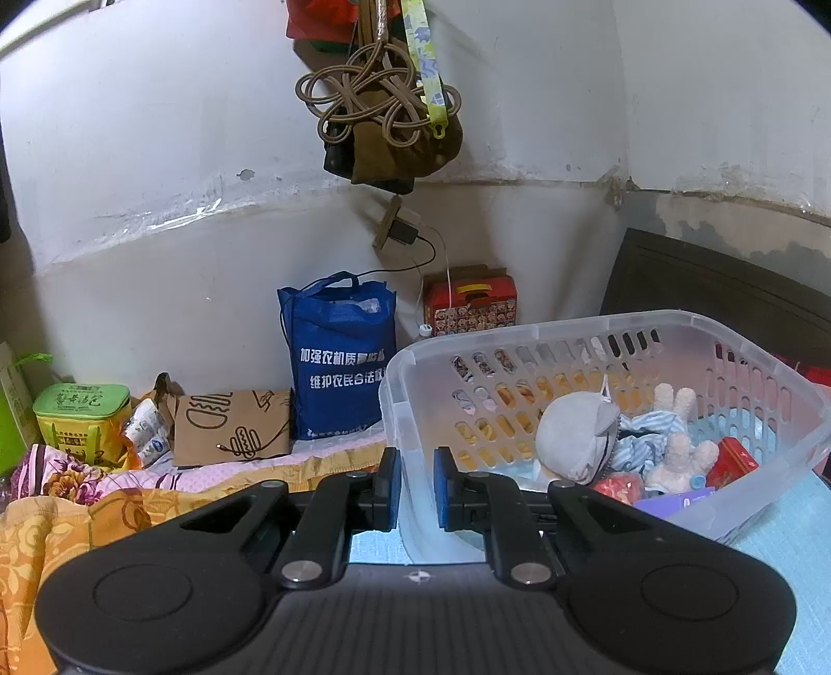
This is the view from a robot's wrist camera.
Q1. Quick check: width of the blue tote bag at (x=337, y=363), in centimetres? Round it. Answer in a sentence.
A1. For the blue tote bag at (x=337, y=363), the width is 24 cm.

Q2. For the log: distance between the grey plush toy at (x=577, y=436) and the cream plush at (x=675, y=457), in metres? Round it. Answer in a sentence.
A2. In the real scene, the grey plush toy at (x=577, y=436) and the cream plush at (x=675, y=457) are separated by 0.08 m, point to point.

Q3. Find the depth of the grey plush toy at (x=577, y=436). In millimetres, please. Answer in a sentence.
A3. The grey plush toy at (x=577, y=436) sits 235 mm from the camera.

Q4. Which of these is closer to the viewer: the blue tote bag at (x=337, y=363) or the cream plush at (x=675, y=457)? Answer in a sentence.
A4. The nearer to the camera, of the blue tote bag at (x=337, y=363) and the cream plush at (x=675, y=457), is the cream plush.

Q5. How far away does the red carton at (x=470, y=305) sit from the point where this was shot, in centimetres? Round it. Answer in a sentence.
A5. Relative to the camera, the red carton at (x=470, y=305) sits at a depth of 102 cm.

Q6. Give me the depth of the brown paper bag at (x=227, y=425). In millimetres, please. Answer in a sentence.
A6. Measured from the camera, the brown paper bag at (x=227, y=425) is 860 mm away.

